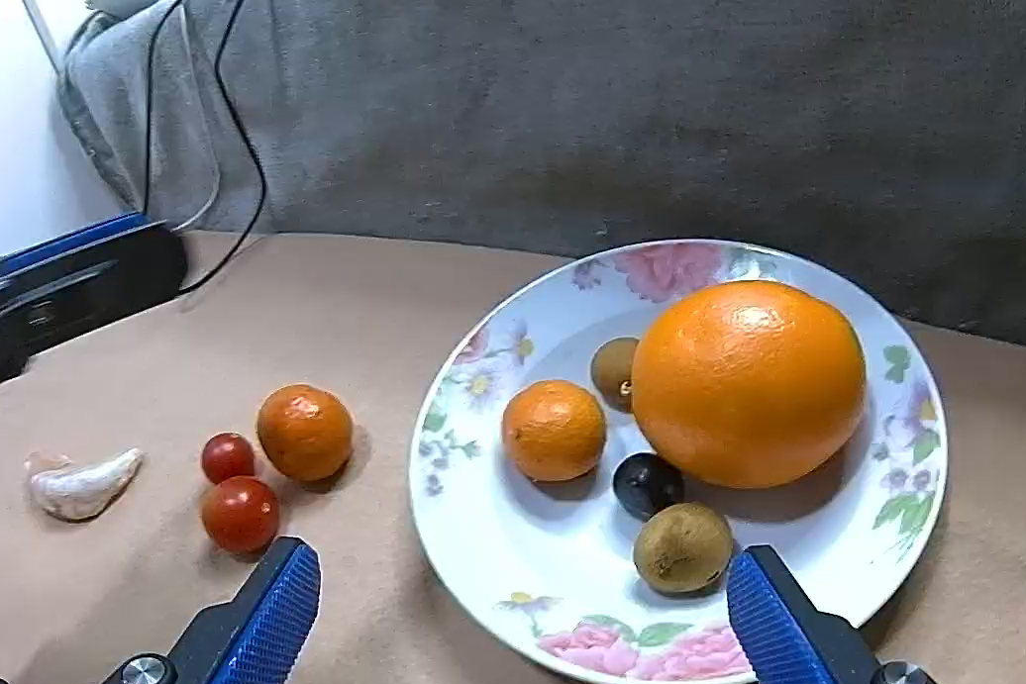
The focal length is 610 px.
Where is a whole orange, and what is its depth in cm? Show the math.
Pixel: (303, 426)
Edge pixels: (305, 384), (305, 481)
Span in the image = 481 - 384 = 97 px
Physical span: about 3.9 cm
Depth = focal length * physical span / span in the image = 610 * 3.9 / 97 = 24.5 cm
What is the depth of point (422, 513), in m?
0.191
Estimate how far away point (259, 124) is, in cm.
32.9
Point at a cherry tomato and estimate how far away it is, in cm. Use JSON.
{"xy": [243, 506], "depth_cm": 21.9}
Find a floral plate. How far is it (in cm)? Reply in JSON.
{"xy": [534, 559], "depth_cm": 18.9}
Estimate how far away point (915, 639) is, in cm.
14.6
